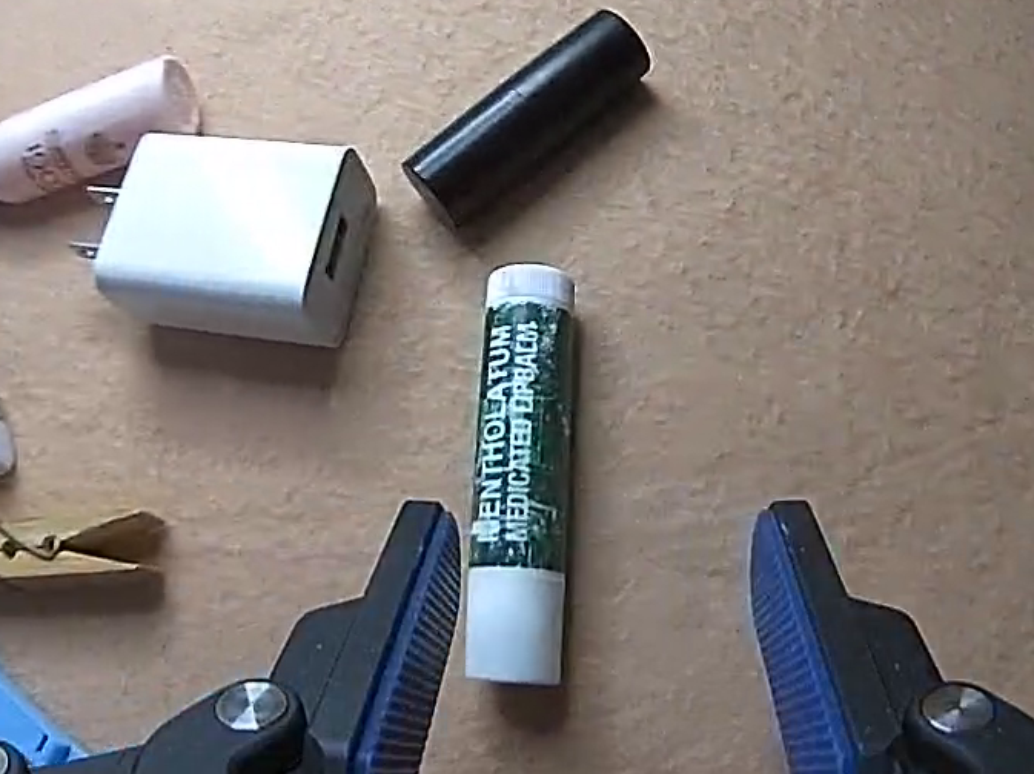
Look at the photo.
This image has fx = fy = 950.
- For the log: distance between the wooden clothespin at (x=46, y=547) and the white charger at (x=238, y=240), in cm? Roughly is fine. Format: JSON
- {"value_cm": 7}
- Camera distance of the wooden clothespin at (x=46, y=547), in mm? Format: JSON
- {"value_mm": 152}
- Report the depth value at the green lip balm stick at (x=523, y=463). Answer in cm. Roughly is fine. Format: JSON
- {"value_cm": 15}
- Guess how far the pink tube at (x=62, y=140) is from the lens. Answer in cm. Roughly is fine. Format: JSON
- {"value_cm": 18}
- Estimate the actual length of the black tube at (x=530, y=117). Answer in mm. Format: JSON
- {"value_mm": 53}
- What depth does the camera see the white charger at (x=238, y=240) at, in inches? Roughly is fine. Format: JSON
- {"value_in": 6}
